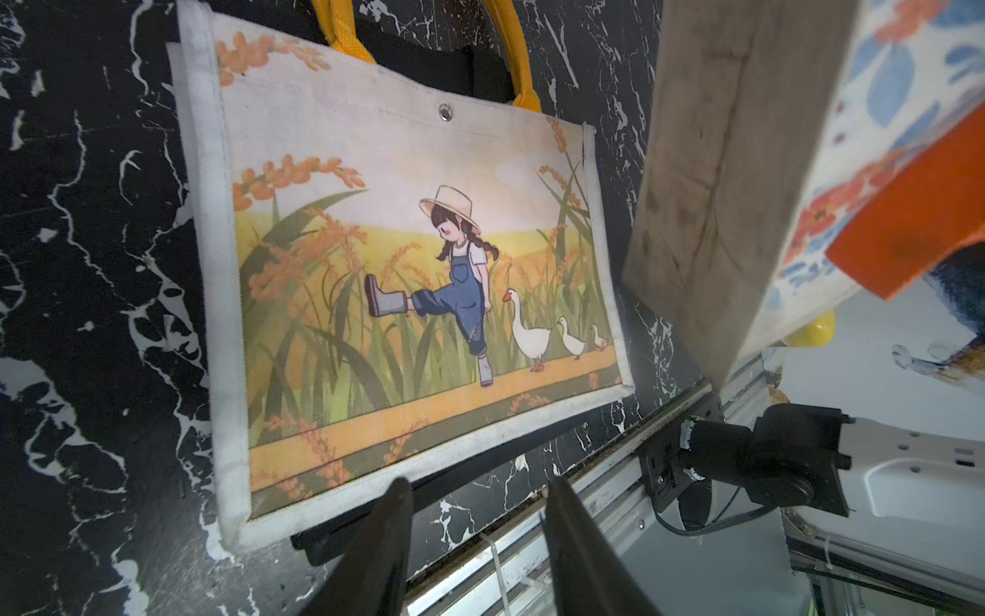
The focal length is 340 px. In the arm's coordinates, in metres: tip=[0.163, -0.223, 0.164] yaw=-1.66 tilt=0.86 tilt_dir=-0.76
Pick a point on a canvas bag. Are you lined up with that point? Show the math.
Canvas bag: at (350, 399)
Going straight down, the gripper lands at: (351, 426)
Offset right in the picture: about -0.002 m
Offset up in the picture: about 0.014 m
Picture right, in the arm's axes = (cos(yaw), sin(yaw)) = (cos(-1.66), sin(-1.66)) = (-0.089, -0.996)
Picture up, in the arm's axes = (-sin(yaw), cos(yaw)) = (0.996, -0.089)
Move = offset right * picture right + offset up * picture up = -0.002 * (-0.089, -0.996) + 0.014 * (0.996, -0.089) = (0.014, 0.001) m
Target = tip + move = (0.163, -0.223) + (0.014, 0.001) = (0.177, -0.222) m
Length of the move = sqrt(0.014^2 + 0.001^2) = 0.014 m
Lined up (within 0.02 m)? 0.014 < 0.02, so yes
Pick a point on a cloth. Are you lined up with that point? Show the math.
Cloth: at (459, 298)
Going straight down, the gripper lands at: (351, 426)
Offset right in the picture: about 0.071 m
Offset up in the picture: about 0.077 m
Picture right, in the arm's axes = (cos(yaw), sin(yaw)) = (cos(-1.66), sin(-1.66)) = (-0.089, -0.996)
Picture up, in the arm's axes = (-sin(yaw), cos(yaw)) = (0.996, -0.089)
Move = offset right * picture right + offset up * picture up = 0.071 * (-0.089, -0.996) + 0.077 * (0.996, -0.089) = (0.070, -0.078) m
Target = tip + move = (0.163, -0.223) + (0.070, -0.078) = (0.233, -0.301) m
Length of the move = sqrt(0.070^2 + (-0.078)^2) = 0.105 m
Lined up (within 0.02 m)? 0.105 >= 0.02, so no
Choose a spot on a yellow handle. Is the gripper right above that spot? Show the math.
Yellow handle: at (350, 47)
Going straight down, the gripper lands at: (351, 426)
Offset right in the picture: about -0.018 m
Offset up in the picture: about 0.209 m
Picture right, in the arm's axes = (cos(yaw), sin(yaw)) = (cos(-1.66), sin(-1.66)) = (-0.089, -0.996)
Picture up, in the arm's axes = (-sin(yaw), cos(yaw)) = (0.996, -0.089)
Move = offset right * picture right + offset up * picture up = -0.018 * (-0.089, -0.996) + 0.209 * (0.996, -0.089) = (0.210, -0.001) m
Target = tip + move = (0.163, -0.223) + (0.210, -0.001) = (0.373, -0.224) m
Length of the move = sqrt(0.210^2 + (-0.001)^2) = 0.210 m
Lined up (within 0.02 m)? 0.210 >= 0.02, so no
